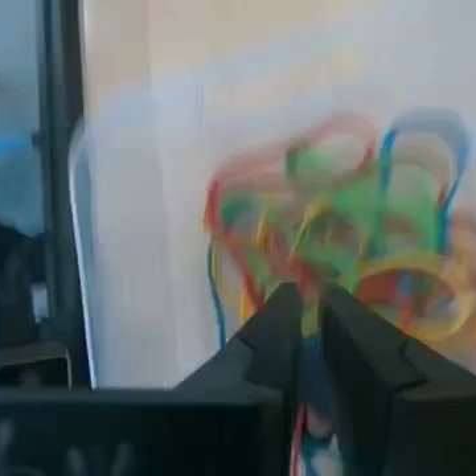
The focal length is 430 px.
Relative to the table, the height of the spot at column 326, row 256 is 24 millimetres.
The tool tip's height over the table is 78 millimetres.
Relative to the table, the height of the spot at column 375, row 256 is 27 millimetres.
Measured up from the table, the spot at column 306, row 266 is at 23 millimetres.
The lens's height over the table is 186 millimetres.
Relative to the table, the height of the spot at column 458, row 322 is 29 millimetres.
